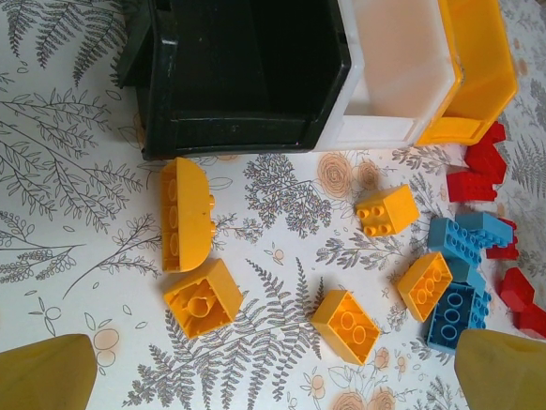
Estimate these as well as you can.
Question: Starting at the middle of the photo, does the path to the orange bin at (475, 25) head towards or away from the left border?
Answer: Away from

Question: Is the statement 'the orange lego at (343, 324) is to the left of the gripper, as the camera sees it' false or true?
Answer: False

